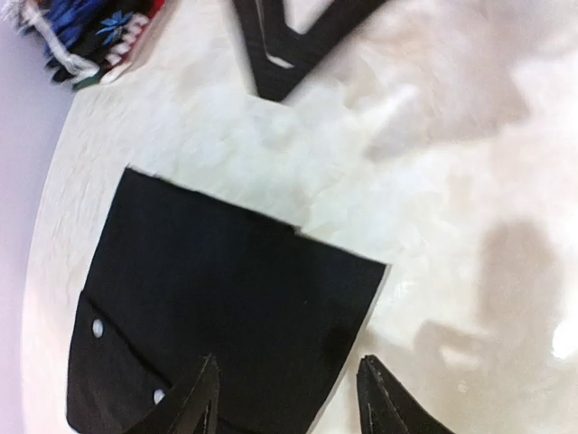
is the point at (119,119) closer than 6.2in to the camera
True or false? false
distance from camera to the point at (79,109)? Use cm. about 40.8cm
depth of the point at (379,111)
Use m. about 0.184m
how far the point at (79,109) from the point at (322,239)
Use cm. about 46.3cm
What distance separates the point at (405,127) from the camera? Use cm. about 17.4cm
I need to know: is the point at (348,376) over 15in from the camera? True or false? false
